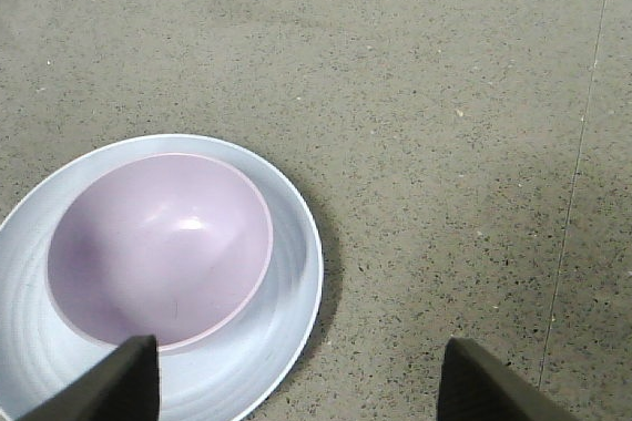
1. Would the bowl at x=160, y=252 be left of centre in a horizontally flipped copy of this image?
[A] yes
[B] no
[B]
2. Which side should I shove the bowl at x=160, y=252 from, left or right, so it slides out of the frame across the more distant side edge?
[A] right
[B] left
[B]
